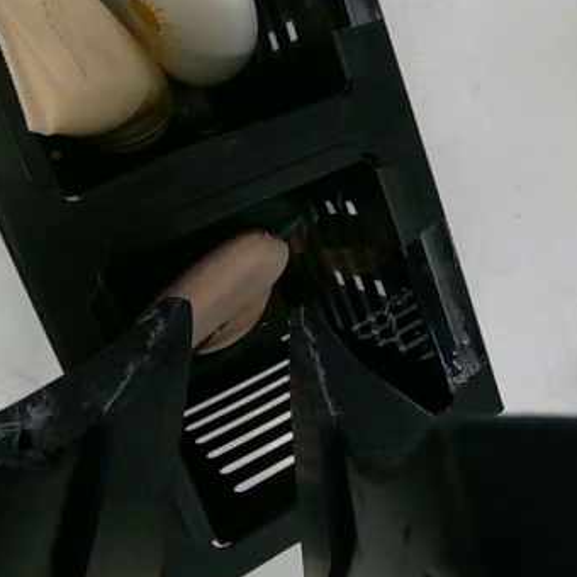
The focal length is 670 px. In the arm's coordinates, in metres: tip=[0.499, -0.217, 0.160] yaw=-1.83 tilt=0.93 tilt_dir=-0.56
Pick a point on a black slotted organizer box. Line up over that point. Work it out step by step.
Black slotted organizer box: at (314, 129)
Spot straight below the gripper: (199, 307)
Gap right in the picture: about 0.023 m
Gap up in the picture: about 0.045 m
Picture right, in the arm's axes = (cos(yaw), sin(yaw)) = (cos(-1.83), sin(-1.83)) = (-0.256, -0.967)
Picture up, in the arm's axes = (-sin(yaw), cos(yaw)) = (0.967, -0.256)
Move = gap right * picture right + gap up * picture up = 0.023 * (-0.256, -0.967) + 0.045 * (0.967, -0.256) = (0.038, -0.034) m
Goal = tip + move = (0.499, -0.217) + (0.038, -0.034) = (0.537, -0.251) m
Distance to move = sqrt(0.038^2 + (-0.034)^2) = 0.051 m
Lined up to begin with (within 0.02 m)? 0.051 >= 0.02, so no
